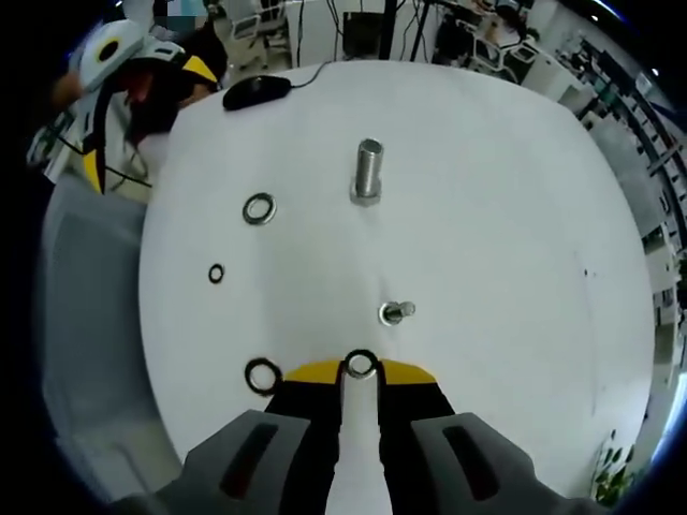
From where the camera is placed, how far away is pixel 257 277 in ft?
0.612

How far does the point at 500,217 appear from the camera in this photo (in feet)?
0.693

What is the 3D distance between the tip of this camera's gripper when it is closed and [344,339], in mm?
50

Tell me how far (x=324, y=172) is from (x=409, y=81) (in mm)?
253

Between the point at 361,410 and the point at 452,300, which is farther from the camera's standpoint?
the point at 452,300

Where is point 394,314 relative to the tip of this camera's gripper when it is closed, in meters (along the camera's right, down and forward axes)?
(0.030, -0.020, 0.048)

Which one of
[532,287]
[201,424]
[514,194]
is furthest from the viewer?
[514,194]

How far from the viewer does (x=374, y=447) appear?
5.75 inches

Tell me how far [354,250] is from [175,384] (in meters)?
0.228

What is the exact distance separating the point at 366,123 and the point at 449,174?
0.117 metres

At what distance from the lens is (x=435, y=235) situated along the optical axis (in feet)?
0.662

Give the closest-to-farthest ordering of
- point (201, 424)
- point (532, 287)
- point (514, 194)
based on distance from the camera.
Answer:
point (201, 424) → point (532, 287) → point (514, 194)

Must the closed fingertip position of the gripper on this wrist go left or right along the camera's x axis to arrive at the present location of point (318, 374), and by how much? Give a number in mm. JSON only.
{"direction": "left", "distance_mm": 17}

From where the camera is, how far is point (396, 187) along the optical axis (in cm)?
21.6

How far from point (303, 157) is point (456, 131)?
8.10 inches

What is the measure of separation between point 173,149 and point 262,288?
281 millimetres

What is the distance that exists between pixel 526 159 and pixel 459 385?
12.89 inches

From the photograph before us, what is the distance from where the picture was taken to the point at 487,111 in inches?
10.80

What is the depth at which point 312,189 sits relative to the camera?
8.36 inches

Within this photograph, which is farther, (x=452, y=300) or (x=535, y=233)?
(x=535, y=233)

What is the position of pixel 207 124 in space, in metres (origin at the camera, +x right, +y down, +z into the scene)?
(-0.218, -0.208, 0.249)

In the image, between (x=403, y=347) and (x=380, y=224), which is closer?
(x=403, y=347)

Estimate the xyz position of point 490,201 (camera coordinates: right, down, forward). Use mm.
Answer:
(156, -68, 216)

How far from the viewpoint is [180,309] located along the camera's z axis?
17.5 centimetres

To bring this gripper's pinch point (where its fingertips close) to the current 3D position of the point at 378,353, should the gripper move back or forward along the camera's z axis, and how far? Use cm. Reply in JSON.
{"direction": "forward", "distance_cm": 4.6}

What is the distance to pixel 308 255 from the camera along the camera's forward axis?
193 millimetres

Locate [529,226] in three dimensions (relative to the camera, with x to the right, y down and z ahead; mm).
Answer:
(214, -42, 210)
